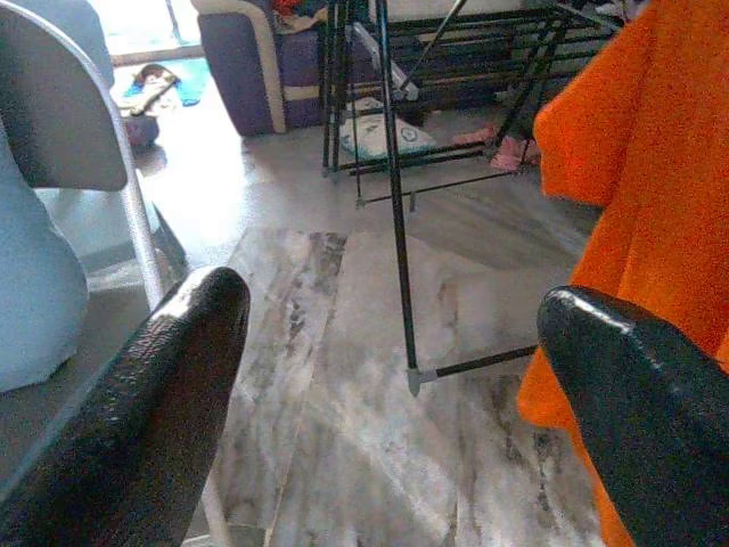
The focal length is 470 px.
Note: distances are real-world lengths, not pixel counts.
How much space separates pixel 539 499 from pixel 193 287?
2.757 feet

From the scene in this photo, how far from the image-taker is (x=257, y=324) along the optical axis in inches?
40.31

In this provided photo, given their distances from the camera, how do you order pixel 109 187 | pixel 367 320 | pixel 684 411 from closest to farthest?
pixel 684 411 < pixel 109 187 < pixel 367 320

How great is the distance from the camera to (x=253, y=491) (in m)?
0.780

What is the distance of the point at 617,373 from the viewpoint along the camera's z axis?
2.92 inches

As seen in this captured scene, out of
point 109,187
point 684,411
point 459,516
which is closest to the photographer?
point 684,411

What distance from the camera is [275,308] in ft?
3.463

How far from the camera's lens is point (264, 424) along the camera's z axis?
2.826 feet

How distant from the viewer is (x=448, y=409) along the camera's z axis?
2.894 feet

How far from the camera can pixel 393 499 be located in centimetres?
76.8

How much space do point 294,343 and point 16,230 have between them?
2.027ft

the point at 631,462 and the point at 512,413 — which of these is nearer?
the point at 631,462

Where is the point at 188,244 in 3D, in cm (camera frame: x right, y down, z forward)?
(-46.4, -7.6, 120.4)

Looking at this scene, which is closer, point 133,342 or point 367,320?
point 133,342

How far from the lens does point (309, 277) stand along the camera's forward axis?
1.126 metres

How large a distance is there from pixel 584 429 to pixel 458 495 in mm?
772

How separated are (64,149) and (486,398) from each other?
78.1 cm

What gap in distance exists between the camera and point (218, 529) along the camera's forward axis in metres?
0.581

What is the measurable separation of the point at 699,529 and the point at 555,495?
0.830 m

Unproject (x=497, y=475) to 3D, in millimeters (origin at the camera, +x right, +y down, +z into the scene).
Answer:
(223, 347, 794)

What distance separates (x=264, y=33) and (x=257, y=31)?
2.0 centimetres

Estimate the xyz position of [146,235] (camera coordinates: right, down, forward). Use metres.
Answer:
(-0.238, -0.042, 0.499)

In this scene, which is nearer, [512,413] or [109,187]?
[109,187]
